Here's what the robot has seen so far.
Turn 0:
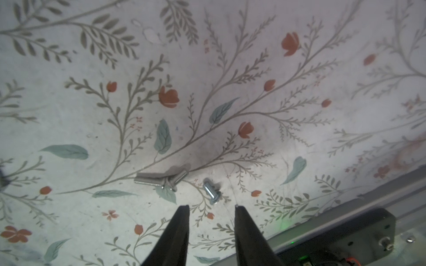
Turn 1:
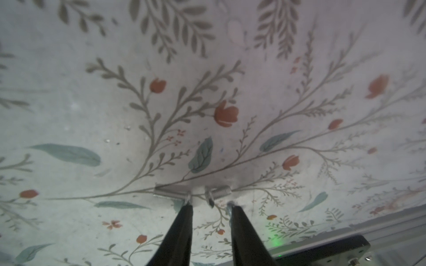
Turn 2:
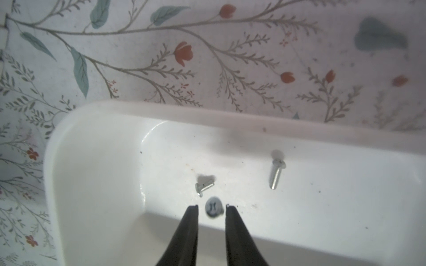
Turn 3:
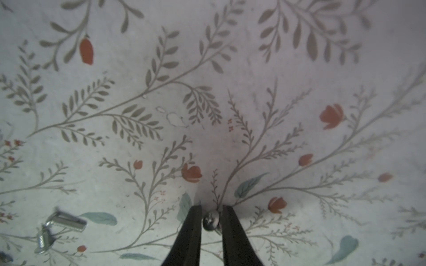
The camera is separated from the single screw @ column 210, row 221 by 98mm.
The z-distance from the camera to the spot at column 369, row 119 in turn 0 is 120mm.
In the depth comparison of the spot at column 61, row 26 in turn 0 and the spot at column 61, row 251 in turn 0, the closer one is the spot at column 61, row 26 in turn 0.
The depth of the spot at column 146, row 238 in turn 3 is 107mm.
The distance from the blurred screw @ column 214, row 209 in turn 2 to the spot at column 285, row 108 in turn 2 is 103mm.
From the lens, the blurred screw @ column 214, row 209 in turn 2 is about 140mm away.
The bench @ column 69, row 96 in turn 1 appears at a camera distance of 56mm.
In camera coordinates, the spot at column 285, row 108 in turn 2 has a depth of 114mm.
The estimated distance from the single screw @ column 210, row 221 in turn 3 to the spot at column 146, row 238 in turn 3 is 50mm.
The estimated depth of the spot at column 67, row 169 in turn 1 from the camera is 72mm.
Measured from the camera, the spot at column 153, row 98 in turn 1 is 62mm away.
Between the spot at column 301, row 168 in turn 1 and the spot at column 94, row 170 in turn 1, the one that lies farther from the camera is the spot at column 301, row 168 in turn 1.
